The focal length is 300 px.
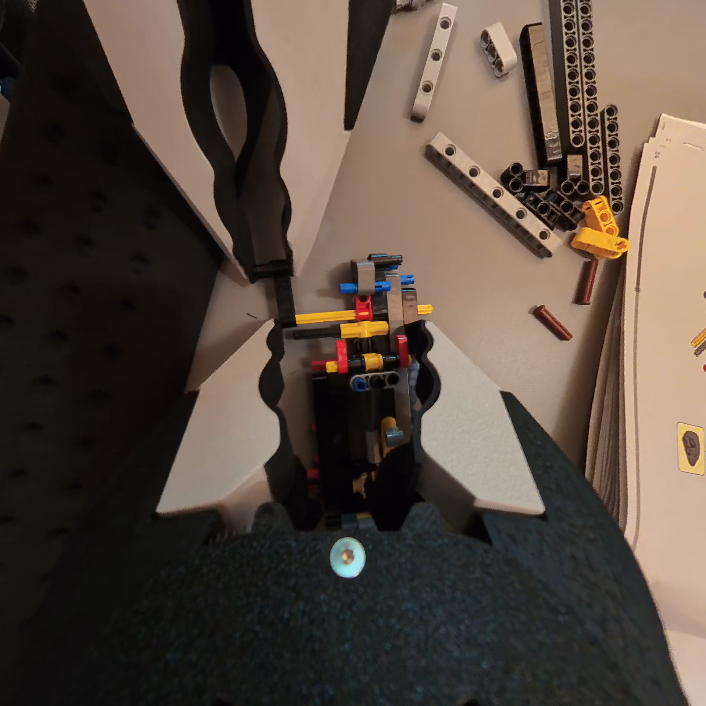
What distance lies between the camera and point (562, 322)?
162 millimetres

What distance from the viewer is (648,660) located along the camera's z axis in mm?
42

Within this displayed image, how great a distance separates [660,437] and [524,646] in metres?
0.165

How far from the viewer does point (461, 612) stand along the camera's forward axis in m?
0.043

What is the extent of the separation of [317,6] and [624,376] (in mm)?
186

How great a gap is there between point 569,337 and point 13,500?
0.917 ft

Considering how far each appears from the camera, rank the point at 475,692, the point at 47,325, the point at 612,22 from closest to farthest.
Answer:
the point at 475,692
the point at 47,325
the point at 612,22

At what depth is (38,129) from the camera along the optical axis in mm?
130

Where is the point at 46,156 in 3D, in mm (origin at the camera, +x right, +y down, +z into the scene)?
(-135, -87, 130)

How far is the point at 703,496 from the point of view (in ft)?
0.483

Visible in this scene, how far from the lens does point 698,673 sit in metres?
0.164

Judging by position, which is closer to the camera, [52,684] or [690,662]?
[52,684]

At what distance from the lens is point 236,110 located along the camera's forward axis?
14.5cm

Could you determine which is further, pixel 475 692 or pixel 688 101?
pixel 688 101

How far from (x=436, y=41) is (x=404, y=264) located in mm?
109

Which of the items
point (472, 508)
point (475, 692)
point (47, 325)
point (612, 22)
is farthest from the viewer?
point (612, 22)

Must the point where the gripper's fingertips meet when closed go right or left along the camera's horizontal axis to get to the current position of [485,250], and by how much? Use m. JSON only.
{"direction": "right", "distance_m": 0.072}

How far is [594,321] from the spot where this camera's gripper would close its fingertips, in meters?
0.134

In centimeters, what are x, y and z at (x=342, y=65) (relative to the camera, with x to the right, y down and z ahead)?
(-0.3, -8.1, 8.4)

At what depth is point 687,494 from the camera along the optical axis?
145 mm

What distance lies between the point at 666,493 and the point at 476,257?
0.145 m

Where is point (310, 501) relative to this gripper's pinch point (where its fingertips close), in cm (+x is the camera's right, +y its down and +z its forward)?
(-2.1, 9.1, 0.0)

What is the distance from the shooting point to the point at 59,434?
0.134 meters

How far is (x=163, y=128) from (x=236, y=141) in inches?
2.49

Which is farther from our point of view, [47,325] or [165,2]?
[47,325]

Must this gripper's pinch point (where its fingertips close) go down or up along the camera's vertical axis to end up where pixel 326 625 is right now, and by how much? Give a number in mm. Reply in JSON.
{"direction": "down", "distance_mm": 54}

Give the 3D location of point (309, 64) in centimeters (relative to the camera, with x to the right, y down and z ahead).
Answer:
(-1.2, -8.1, 8.3)
